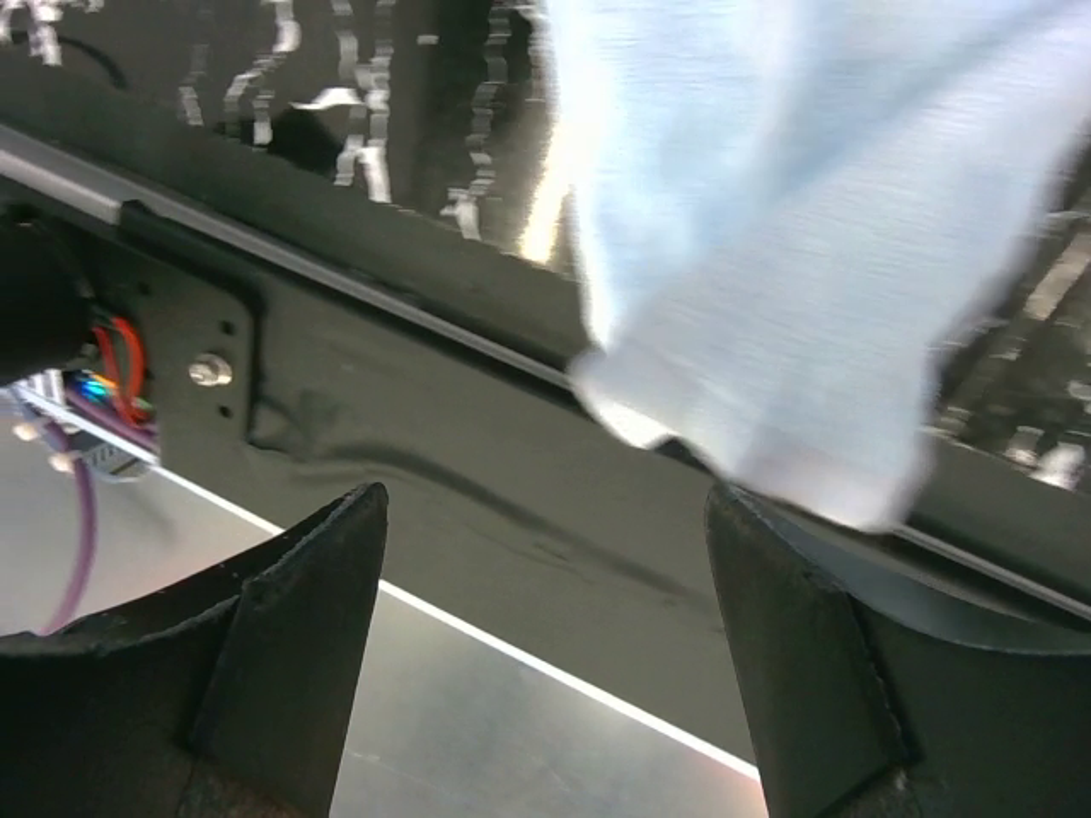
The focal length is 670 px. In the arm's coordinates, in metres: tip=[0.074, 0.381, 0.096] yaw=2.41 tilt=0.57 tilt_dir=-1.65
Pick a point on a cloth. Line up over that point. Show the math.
Cloth: at (815, 183)
Spot straight below the gripper: (633, 382)
Offset right in the image ≈ 0.047 m
Offset up in the image ≈ 0.061 m
Image right, in the arm's axes = (cos(yaw), sin(yaw)) = (cos(2.41), sin(2.41)) = (-0.744, 0.668)
Image up, in the arm's axes = (-sin(yaw), cos(yaw)) = (-0.668, -0.744)
Move = offset right × image right + offset up × image up = 0.047 × (-0.744, 0.668) + 0.061 × (-0.668, -0.744) = (-0.076, -0.014) m
Target = tip + move = (0.074, 0.381) + (-0.076, -0.014) = (-0.002, 0.367) m
Distance to move = √((-0.076)² + (-0.014)²) = 0.077 m
Lined up before moving (within 0.02 m)? 0.077 ≥ 0.02, so no
